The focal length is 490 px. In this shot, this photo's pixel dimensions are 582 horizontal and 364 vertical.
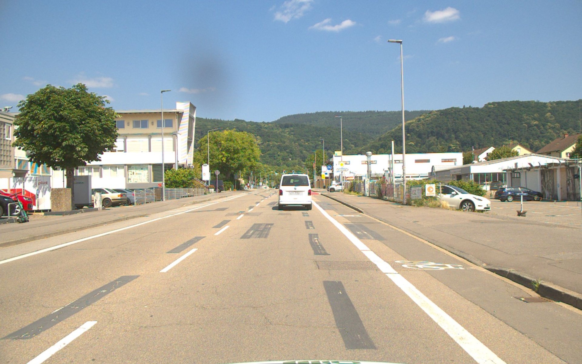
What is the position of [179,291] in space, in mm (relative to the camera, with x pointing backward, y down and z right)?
(-6981, 1527, -1658)

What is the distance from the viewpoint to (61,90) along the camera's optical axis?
86.2 feet

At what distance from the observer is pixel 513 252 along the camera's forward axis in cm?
1027

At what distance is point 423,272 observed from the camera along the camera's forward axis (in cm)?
860

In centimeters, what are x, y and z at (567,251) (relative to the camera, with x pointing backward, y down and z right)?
(-980, 137, 544)

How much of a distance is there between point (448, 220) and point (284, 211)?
10.3 m

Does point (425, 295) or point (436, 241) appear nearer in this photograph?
point (425, 295)

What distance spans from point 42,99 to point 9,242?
14.4m

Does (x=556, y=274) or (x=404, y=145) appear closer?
(x=556, y=274)

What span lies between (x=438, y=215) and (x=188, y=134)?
57279mm

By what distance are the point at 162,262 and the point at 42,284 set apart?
7.38 ft

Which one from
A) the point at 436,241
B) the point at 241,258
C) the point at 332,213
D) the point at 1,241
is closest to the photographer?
the point at 241,258

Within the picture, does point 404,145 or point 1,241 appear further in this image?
point 404,145

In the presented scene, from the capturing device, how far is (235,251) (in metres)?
11.0

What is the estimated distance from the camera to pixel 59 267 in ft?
30.3

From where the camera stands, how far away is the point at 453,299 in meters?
6.67

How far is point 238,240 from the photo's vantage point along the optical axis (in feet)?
42.6

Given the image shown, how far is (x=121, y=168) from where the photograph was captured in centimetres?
6938

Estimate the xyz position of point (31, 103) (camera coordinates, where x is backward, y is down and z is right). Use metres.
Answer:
(-26.24, -3.83, -14.14)

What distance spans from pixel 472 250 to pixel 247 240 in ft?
18.4

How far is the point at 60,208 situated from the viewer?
24.9m

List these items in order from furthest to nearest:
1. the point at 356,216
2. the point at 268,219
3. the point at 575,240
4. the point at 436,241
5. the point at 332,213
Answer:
the point at 332,213
the point at 356,216
the point at 268,219
the point at 436,241
the point at 575,240

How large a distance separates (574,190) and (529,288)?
44095mm
